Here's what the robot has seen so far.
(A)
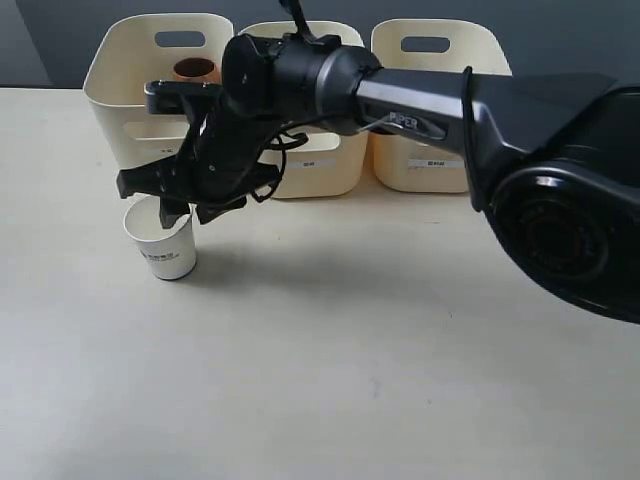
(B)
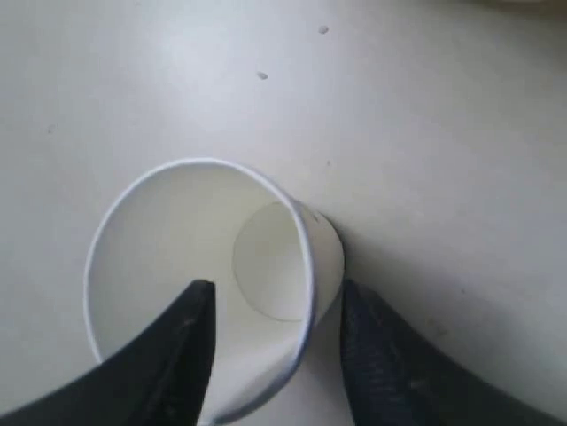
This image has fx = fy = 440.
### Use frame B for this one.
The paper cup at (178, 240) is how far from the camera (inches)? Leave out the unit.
6.4

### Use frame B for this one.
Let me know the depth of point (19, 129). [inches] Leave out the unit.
10.7

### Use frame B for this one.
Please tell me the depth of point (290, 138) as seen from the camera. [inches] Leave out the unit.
8.2

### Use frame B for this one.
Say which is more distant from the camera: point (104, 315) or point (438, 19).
point (438, 19)

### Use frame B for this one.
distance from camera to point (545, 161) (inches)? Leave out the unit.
6.6

